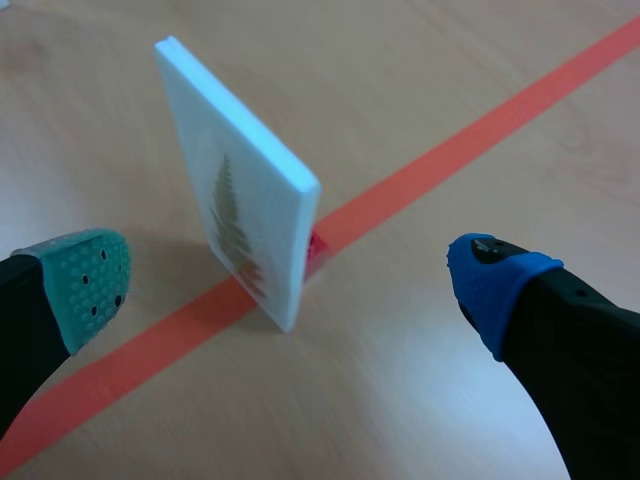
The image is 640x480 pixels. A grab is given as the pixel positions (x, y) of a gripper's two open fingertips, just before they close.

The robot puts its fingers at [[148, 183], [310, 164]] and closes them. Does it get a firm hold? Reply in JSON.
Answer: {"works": true}

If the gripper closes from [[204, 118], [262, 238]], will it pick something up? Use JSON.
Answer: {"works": false, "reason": "finger_hits_object"}

